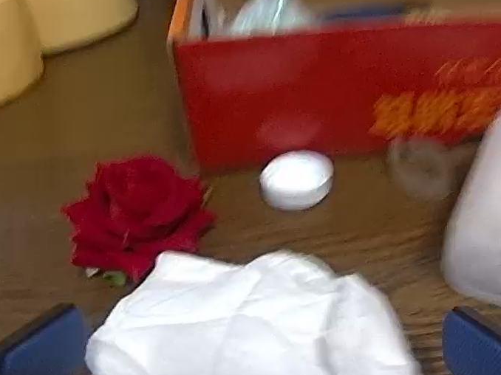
In screen terms, is the white cap at (295,179) up or down from the white cloth at (270,359)?
=> up
The white cap at (295,179) is fixed in place. Closer to the camera or farther from it: which way does the white cloth at (270,359) have to go to reach it?
=> farther
Fingers open to 0.5 in. Is the white cap at (295,179) too wide for them?
=> yep
